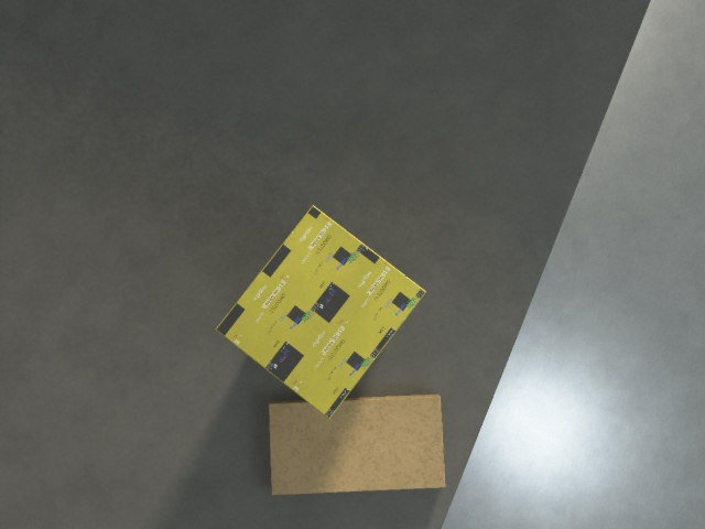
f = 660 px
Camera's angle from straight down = 5°
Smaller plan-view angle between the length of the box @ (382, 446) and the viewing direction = 88°
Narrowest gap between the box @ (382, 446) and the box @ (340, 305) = 12 millimeters
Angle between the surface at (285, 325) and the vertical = 90°
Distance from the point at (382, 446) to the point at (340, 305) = 276 millimeters
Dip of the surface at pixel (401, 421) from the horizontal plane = 0°
